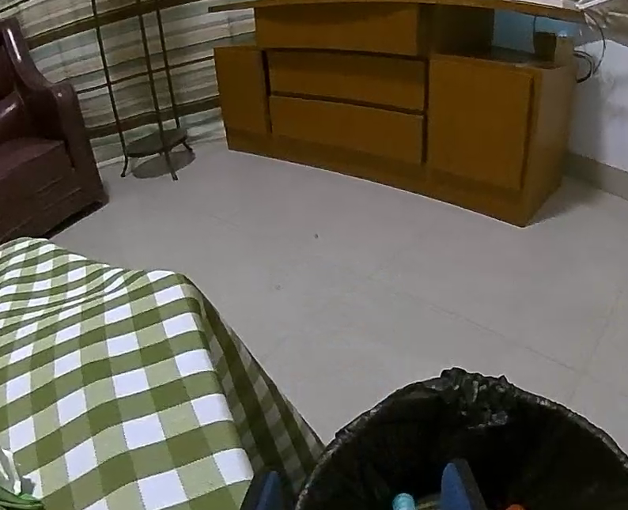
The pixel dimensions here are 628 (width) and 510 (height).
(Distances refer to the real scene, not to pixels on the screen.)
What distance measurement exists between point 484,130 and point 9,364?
126.2 centimetres

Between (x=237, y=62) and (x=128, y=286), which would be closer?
(x=128, y=286)

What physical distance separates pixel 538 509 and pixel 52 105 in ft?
6.013

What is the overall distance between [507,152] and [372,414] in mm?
1129

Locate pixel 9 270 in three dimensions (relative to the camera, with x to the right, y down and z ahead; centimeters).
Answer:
(-23.2, -0.1, 31.9)

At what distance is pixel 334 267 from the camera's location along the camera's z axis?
122.5cm

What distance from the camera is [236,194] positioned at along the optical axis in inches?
65.07

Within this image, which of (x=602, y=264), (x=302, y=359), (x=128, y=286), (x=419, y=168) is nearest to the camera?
(x=128, y=286)

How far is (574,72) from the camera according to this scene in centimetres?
130.8

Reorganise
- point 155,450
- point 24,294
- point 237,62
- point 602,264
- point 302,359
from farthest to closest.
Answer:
point 237,62
point 602,264
point 302,359
point 24,294
point 155,450

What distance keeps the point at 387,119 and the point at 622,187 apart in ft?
2.813

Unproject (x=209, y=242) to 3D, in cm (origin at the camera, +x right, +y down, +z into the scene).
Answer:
(-30.3, -4.3, 140.5)

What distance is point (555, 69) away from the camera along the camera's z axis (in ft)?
3.784

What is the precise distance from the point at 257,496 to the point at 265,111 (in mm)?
1786

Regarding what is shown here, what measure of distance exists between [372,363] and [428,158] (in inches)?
28.62

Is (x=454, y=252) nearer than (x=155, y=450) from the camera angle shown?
No

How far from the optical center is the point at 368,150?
61.25 inches

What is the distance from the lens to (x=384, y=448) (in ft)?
0.912

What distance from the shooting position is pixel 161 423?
0.157m

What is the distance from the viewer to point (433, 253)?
4.075 ft

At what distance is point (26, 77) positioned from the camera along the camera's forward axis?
5.503 ft

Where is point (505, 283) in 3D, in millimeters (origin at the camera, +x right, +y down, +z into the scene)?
(457, 57, 1109)

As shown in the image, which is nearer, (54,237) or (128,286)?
(128,286)
